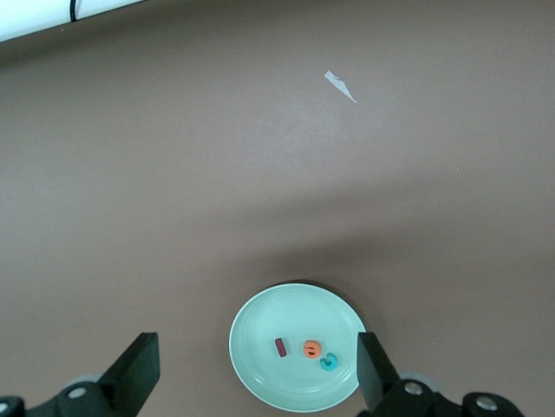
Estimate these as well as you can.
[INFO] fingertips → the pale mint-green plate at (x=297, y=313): 33 centimetres.
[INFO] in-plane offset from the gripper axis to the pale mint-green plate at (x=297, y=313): Right 4 centimetres / down 11 centimetres.
